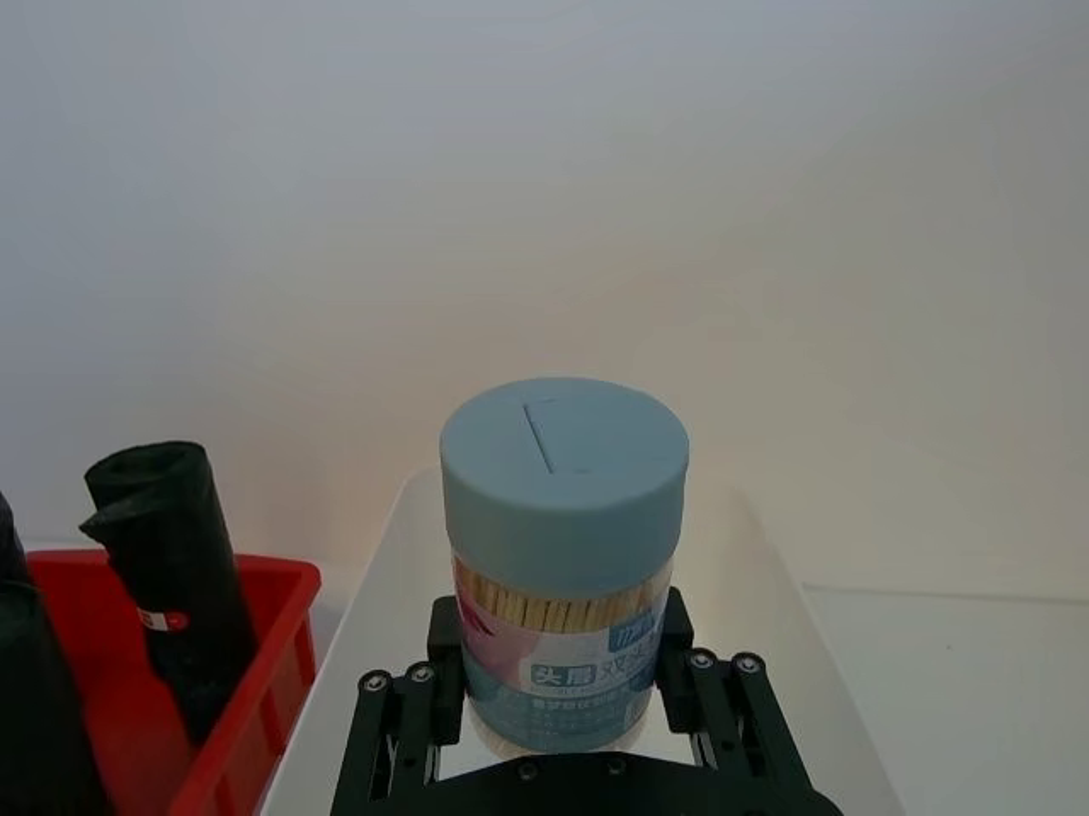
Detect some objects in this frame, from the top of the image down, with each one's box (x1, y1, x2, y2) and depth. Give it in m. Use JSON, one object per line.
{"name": "black garbage bag roll", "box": [80, 442, 257, 745], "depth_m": 0.280}
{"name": "red plastic basket", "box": [27, 551, 320, 816], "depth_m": 0.340}

